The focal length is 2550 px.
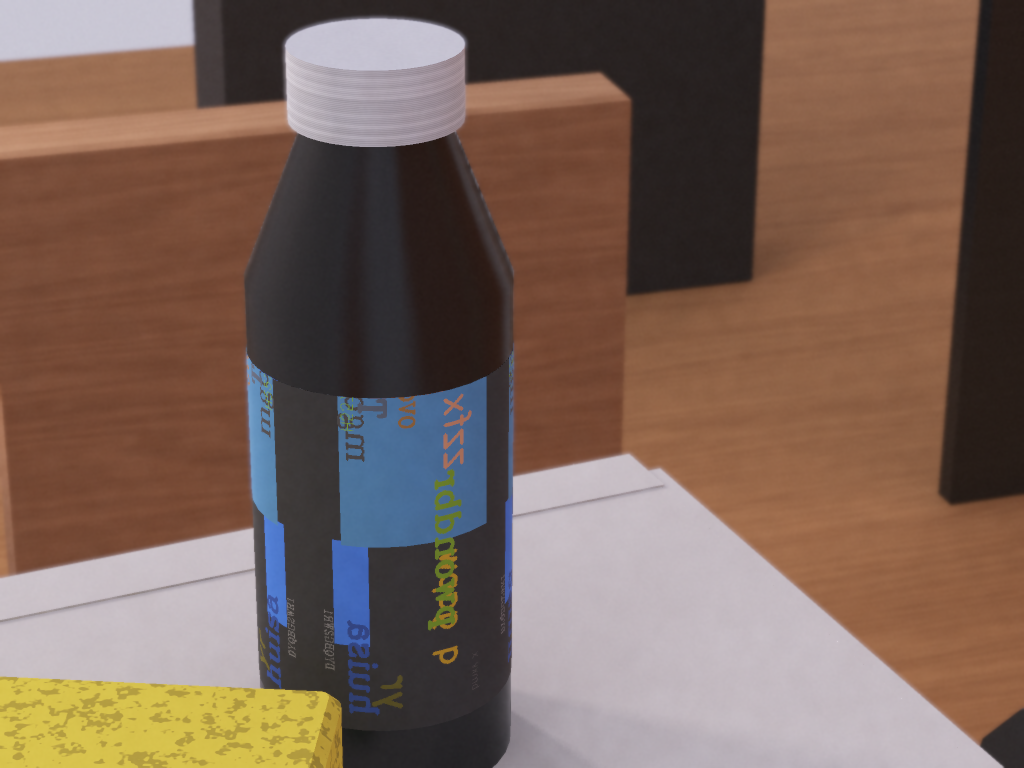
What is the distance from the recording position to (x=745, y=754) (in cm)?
47.4

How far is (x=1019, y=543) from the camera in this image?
3145 mm

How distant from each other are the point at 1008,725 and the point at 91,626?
33.7 centimetres

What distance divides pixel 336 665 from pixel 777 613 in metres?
0.11

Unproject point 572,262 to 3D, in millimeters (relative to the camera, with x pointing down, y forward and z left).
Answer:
(-91, 1915, -45)

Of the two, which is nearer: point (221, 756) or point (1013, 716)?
point (221, 756)

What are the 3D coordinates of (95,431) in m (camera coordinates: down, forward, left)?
(0.034, 1.850, 0.303)

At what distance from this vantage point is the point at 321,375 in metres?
0.43

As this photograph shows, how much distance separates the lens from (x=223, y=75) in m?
3.54

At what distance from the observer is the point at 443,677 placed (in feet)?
1.48

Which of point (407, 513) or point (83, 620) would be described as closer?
point (407, 513)

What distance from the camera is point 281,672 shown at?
1.501 ft

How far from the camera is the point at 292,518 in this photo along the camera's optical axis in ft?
1.45

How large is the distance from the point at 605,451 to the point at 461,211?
156.7 centimetres

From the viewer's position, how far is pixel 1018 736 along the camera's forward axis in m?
0.75

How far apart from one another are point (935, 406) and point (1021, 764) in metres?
2.79

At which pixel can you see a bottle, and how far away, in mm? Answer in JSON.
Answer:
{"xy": [384, 405], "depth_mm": 427}

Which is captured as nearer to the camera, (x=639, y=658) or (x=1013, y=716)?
(x=639, y=658)
